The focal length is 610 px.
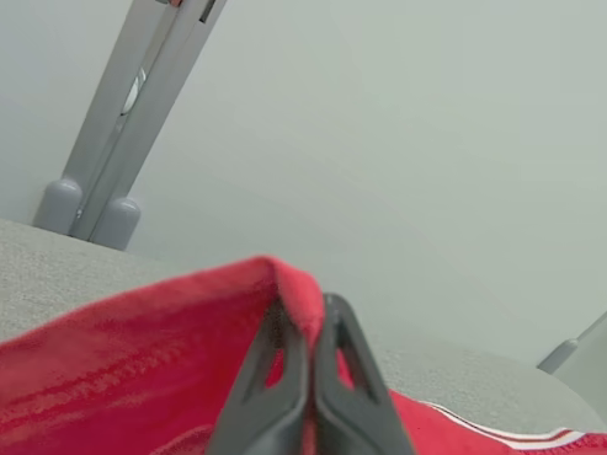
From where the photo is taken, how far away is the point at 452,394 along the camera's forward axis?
1.631 ft

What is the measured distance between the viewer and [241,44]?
642 mm

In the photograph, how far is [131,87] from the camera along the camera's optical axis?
25.09 inches

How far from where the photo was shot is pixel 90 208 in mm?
705

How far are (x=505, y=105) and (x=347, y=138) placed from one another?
0.212 meters

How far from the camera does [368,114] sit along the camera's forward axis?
0.739m

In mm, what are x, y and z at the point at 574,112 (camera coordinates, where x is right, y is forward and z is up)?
(364, 832, 154)

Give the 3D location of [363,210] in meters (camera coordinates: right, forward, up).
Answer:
(0.082, 0.825, 0.022)

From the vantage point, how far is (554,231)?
0.969m

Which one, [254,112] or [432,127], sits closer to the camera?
[254,112]

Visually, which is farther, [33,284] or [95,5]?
[95,5]

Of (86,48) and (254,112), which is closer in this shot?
(86,48)

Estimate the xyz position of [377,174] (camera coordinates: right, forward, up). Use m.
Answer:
(0.096, 0.796, 0.069)

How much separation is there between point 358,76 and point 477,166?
0.238 meters

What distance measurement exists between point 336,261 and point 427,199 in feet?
0.504

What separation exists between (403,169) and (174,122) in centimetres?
30.7

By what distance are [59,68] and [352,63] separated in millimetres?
311

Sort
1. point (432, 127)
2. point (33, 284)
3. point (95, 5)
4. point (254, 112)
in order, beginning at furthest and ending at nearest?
point (432, 127) → point (254, 112) → point (95, 5) → point (33, 284)

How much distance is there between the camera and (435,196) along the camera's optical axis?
0.847 meters

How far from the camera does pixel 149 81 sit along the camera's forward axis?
2.090 feet

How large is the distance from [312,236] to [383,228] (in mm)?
106

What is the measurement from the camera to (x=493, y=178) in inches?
33.97

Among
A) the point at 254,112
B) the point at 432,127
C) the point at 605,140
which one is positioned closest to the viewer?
the point at 254,112
